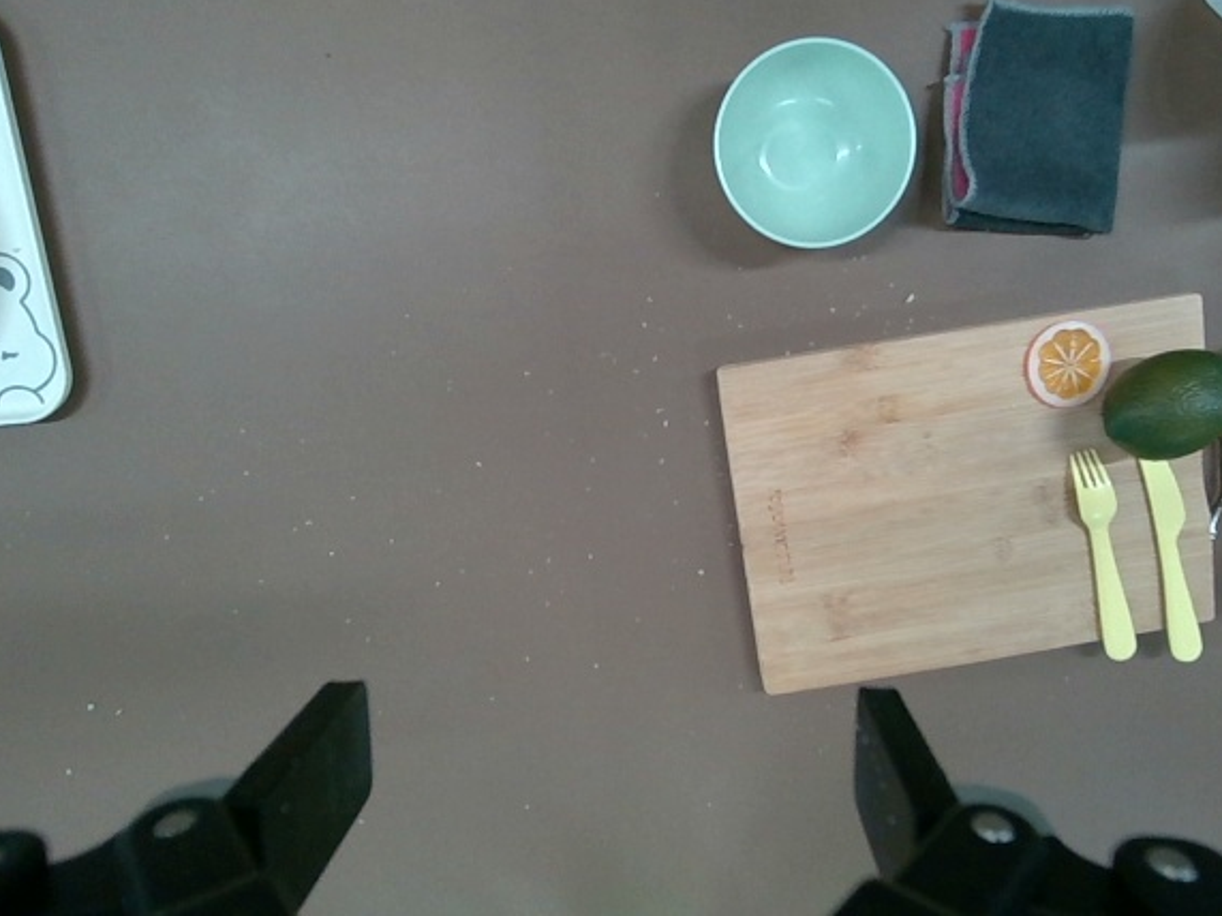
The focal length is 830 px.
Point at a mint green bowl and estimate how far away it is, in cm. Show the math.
Pixel: (814, 135)
Edge pixels: (815, 39), (815, 247)
Span in the image = 247 − 39 = 208 px
True span ≈ 12.0 cm
Depth = focal length × true span ÷ span in the image = 830 × 12.0 ÷ 208 = 47.9 cm
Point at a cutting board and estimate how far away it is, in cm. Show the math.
Pixel: (914, 540)
Edge pixels: (955, 329), (1008, 654)
Span in the image = √((1008 − 955)² + (654 − 329)²) = 329 px
True span ≈ 23.6 cm
Depth = focal length × true span ÷ span in the image = 830 × 23.6 ÷ 329 = 59.5 cm
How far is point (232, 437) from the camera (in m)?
0.56
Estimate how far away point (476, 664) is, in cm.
59.3
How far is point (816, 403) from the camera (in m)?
0.55
